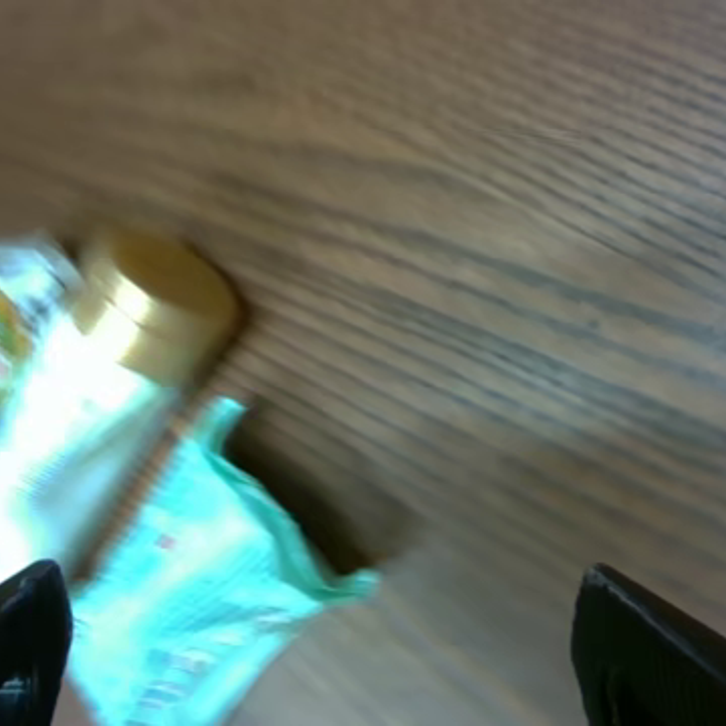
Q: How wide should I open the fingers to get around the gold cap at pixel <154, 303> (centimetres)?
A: That'd be about 5.0cm.
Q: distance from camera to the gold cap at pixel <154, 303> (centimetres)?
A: 19.2cm from the camera.
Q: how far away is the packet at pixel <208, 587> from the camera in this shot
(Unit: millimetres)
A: Estimated at 198mm.
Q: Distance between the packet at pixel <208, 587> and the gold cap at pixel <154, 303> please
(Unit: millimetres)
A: Roughly 87mm.
